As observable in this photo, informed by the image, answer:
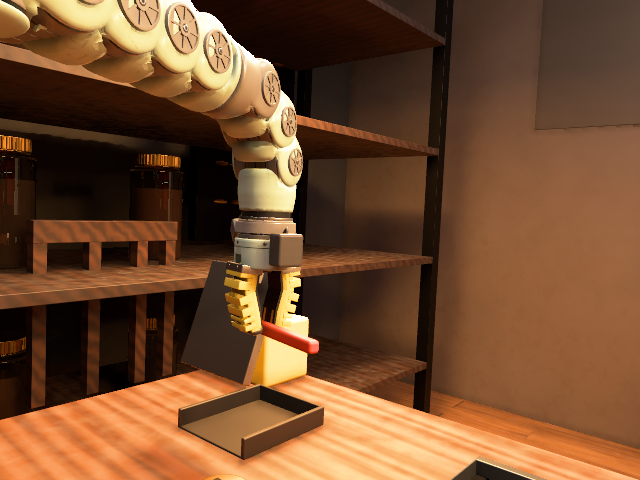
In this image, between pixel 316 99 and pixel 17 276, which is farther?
pixel 316 99

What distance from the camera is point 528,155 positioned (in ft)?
9.365

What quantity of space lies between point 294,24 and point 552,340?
2.035 meters

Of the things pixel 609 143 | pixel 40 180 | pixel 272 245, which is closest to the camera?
pixel 272 245

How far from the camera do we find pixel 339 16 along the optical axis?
211.7cm

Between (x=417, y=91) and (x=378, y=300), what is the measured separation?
1350mm

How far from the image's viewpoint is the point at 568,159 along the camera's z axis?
2.726 m

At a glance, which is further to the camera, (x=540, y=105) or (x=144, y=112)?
(x=540, y=105)

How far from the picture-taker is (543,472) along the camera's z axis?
0.764 m

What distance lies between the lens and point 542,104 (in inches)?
109.99

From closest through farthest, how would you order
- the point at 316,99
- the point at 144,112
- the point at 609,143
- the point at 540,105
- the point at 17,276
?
the point at 17,276 < the point at 144,112 < the point at 609,143 < the point at 540,105 < the point at 316,99

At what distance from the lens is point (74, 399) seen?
185.3cm

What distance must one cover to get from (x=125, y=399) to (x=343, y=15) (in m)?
1.697

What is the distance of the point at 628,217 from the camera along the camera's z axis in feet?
8.389

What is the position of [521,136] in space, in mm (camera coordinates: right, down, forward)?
(1092, -561, 2877)

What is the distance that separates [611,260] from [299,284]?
245.6cm

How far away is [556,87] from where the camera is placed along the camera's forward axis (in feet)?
9.014

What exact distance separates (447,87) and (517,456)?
1.975 metres

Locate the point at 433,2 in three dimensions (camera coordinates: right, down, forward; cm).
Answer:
(68.4, -143.1, 319.8)

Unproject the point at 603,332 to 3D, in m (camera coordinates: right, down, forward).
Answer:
(1.408, 0.459, 2.636)

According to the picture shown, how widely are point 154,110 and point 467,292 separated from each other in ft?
7.049

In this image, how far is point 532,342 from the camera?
285.8cm

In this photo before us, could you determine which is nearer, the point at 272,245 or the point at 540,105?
the point at 272,245
